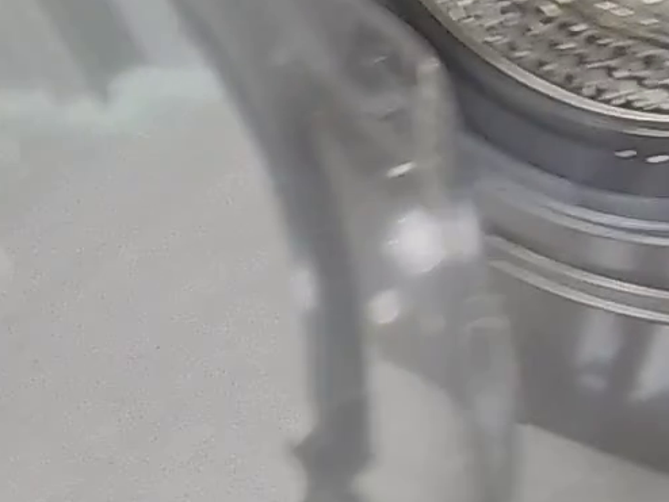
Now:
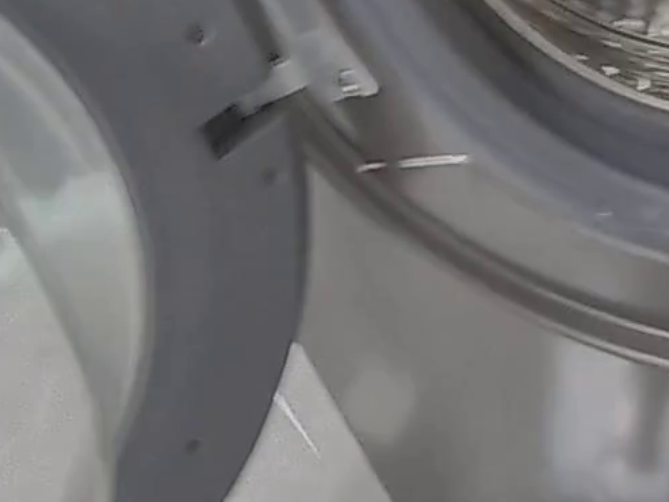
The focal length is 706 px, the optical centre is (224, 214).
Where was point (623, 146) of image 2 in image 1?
[506, 120]
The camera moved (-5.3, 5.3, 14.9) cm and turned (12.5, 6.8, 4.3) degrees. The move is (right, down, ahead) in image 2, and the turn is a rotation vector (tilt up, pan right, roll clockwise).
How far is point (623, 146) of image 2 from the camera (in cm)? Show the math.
In image 1: (506, 120)
Lens distortion: too large to triangulate
Depth ~ 27.9 cm
